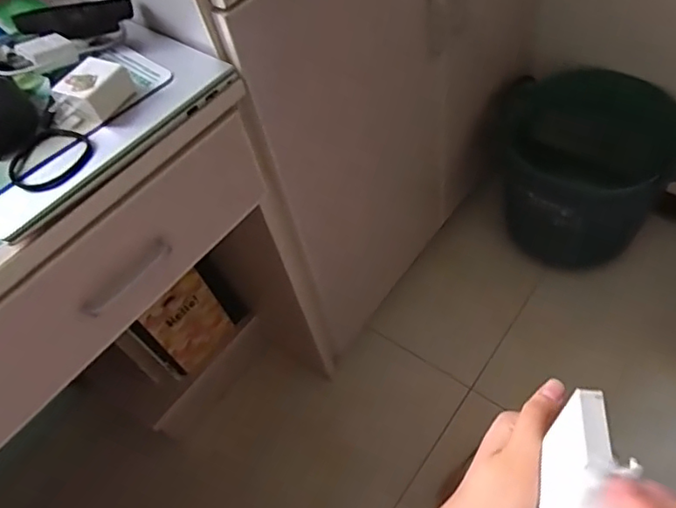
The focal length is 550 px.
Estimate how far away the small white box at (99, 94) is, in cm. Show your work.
Opposite edges: (51, 89), (136, 89)
True size ~ 7.7 cm
Apparent size = 136 - 51 = 85 px
Distance from the camera = focal length * true size / apparent size = 550 * 7.7 / 85 = 49.8 cm
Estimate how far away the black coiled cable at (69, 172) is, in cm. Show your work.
Opposite edges: (20, 189), (80, 133)
True size ~ 7.1 cm
Apparent size = sqrt((80 - 20)**2 + (189 - 133)**2) = 82 px
Distance from the camera = focal length * true size / apparent size = 550 * 7.1 / 82 = 47.6 cm
